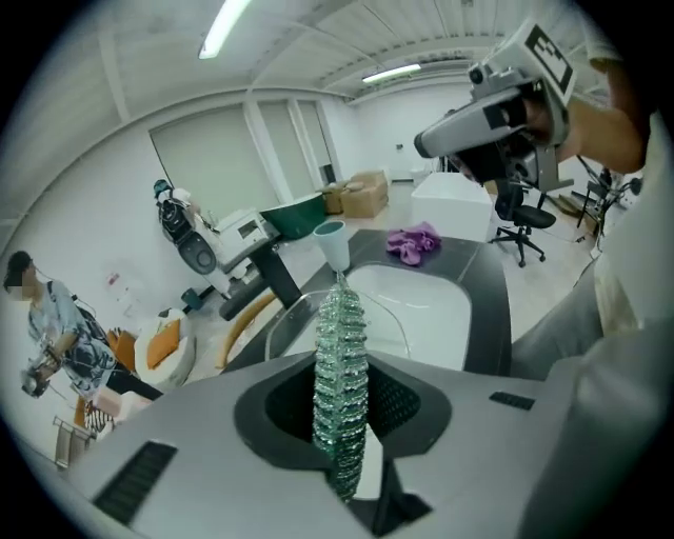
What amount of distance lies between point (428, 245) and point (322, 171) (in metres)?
3.995

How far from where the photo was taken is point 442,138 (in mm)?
96

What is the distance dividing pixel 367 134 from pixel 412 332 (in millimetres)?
5579

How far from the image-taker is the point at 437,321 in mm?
268

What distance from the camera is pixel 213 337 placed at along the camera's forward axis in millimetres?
1404

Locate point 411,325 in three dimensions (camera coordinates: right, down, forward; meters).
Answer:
(0.143, 0.105, 0.282)

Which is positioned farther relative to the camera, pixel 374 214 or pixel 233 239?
pixel 374 214

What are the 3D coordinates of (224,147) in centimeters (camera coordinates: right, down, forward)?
(-182.0, -201.2, 185.5)

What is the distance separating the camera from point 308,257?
217.6 centimetres

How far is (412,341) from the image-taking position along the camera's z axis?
0.847ft

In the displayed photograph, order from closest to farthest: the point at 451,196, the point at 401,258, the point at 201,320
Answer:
the point at 401,258 → the point at 451,196 → the point at 201,320

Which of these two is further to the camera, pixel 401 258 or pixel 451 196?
pixel 451 196

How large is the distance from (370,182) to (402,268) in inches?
108.23

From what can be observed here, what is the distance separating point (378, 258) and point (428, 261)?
13.7cm

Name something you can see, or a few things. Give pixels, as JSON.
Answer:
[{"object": "wire scrubber", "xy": [340, 326]}]

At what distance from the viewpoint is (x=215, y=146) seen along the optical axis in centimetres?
173.7

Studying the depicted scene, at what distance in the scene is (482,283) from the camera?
0.282 m

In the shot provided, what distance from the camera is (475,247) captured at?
1.205 feet
